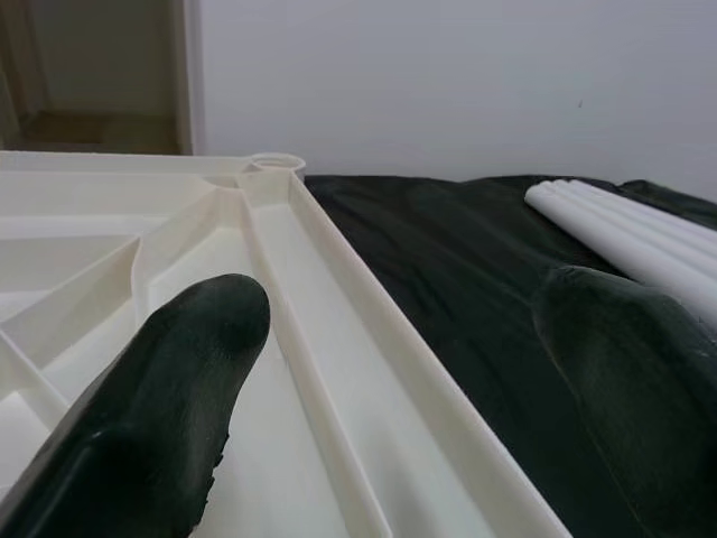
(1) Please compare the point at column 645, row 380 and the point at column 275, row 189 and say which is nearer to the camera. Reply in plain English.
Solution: Pretty sure it's the point at column 645, row 380.
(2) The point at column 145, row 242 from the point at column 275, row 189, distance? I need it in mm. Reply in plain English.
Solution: Just about 145 mm.
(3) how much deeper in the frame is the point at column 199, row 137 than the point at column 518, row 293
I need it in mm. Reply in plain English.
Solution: I'd say 192 mm.
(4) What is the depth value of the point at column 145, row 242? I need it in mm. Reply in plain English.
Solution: Depth: 276 mm.
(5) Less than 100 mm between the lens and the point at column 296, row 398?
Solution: No.
